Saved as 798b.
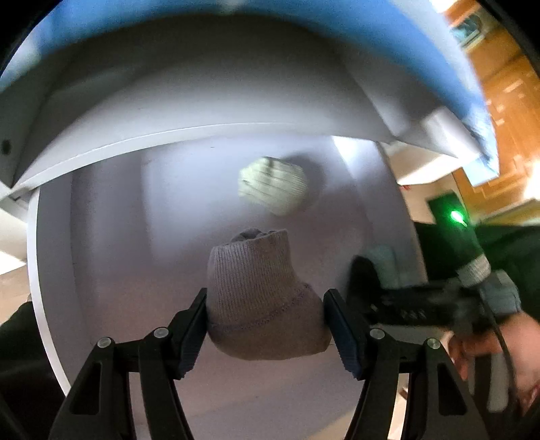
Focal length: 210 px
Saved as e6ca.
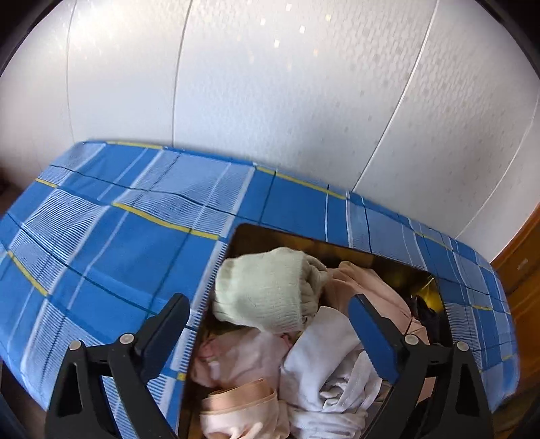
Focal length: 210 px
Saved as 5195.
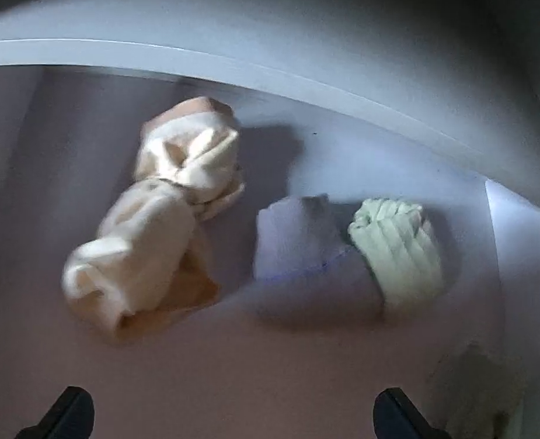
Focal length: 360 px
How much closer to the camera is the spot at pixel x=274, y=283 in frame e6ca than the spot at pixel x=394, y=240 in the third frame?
6.9 centimetres
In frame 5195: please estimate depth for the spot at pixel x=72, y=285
14.1 centimetres
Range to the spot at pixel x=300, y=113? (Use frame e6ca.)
32.6 centimetres
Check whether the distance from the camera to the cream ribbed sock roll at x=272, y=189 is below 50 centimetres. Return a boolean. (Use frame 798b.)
true
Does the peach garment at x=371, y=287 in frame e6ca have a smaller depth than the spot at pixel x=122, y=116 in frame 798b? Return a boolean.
false
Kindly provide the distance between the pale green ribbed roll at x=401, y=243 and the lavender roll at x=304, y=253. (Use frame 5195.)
6.2 centimetres
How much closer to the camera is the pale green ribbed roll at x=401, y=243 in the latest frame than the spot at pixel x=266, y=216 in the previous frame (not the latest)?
9.4 centimetres
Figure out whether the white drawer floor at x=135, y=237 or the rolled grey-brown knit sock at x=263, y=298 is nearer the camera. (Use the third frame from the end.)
the rolled grey-brown knit sock
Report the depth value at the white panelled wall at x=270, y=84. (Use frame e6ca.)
29.5 centimetres
